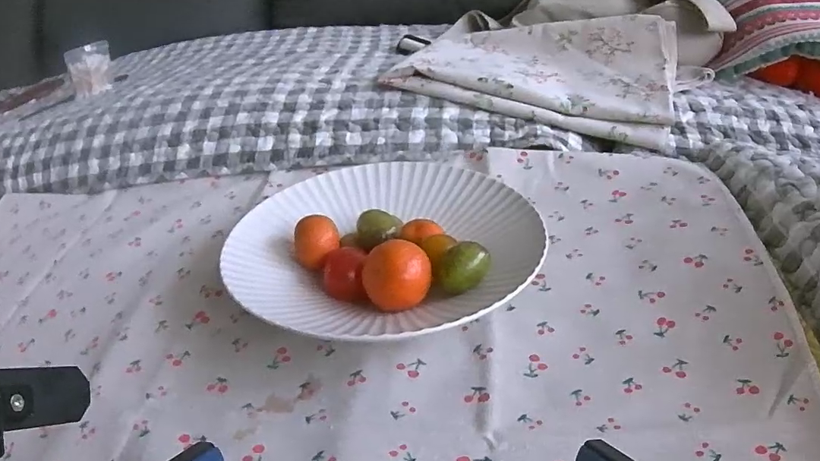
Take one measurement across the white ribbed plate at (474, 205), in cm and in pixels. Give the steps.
Real size ≈ 21.1 cm
Edge pixels: (220, 260), (546, 243)
Size in the image = √((546 − 220)² + (260 − 243)²) = 326 px
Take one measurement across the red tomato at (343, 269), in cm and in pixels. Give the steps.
Real size ≈ 3.4 cm
Edge pixels: (342, 300), (345, 247)
Size in the image = √((345 − 342)² + (300 − 247)²) = 53 px
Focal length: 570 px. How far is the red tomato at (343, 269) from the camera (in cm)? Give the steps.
Distance = focal length × real size / size in the image = 570 × 3.4 / 53 = 36.6 cm
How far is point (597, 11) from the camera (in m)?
0.64
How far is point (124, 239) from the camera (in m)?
0.48
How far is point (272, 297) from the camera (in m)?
0.34
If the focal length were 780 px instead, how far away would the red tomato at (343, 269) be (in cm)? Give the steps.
Distance = focal length × real size / size in the image = 780 × 3.4 / 53 = 50.0 cm
